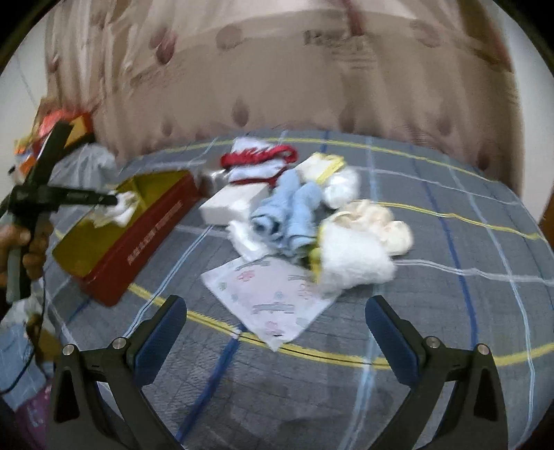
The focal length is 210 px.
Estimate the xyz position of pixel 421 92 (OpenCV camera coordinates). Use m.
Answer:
(0.338, -0.331, 0.322)

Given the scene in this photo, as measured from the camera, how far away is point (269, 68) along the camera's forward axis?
1.325 feet

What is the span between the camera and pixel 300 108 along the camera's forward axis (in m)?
0.46

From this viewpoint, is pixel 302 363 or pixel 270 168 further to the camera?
pixel 270 168

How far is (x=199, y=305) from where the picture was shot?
0.18 m

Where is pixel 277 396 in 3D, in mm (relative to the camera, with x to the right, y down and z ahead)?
(1, 112, 116)

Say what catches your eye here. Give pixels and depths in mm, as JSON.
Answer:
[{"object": "blue cloth", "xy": [291, 211], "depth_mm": 194}, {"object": "flowered packet", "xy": [270, 294], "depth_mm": 172}, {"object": "fluffy white sock", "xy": [356, 260], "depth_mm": 150}]

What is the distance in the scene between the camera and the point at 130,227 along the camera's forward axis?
210mm

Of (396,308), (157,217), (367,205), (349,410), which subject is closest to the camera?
(349,410)

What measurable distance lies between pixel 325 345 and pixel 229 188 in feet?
0.76

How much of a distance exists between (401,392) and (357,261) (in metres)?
0.11

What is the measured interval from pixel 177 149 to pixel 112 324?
58.3 cm

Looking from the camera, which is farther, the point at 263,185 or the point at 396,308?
the point at 263,185

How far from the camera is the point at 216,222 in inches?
10.40

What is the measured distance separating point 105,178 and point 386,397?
1.23m

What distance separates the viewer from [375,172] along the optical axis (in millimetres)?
344

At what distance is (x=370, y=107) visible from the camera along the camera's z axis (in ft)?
1.28

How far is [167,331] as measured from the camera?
80mm
